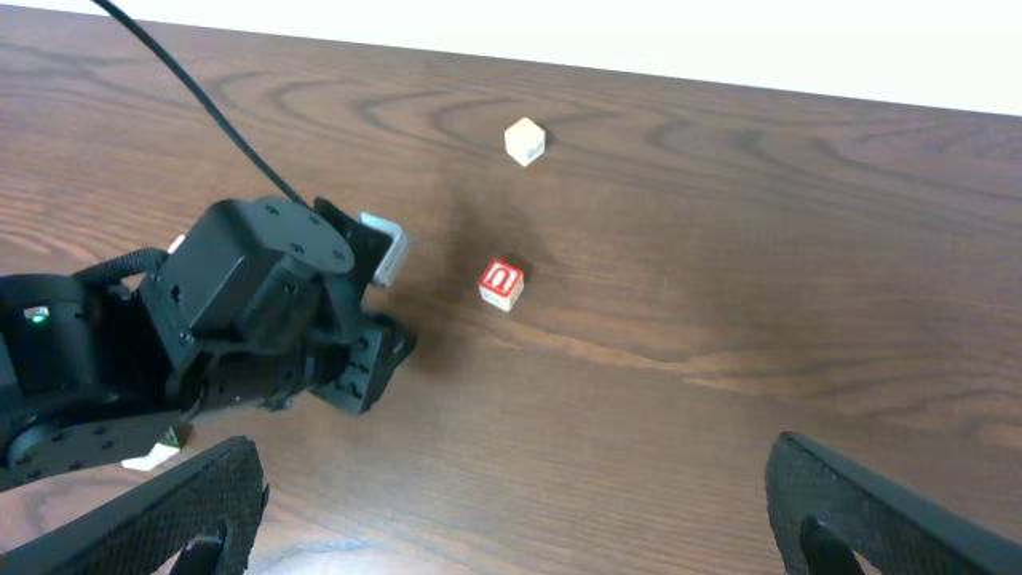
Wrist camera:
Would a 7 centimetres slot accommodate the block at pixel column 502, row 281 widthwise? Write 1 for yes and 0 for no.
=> 1
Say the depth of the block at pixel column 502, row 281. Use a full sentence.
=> From the viewpoint of this photo, the block at pixel column 502, row 281 is 45.7 centimetres away.
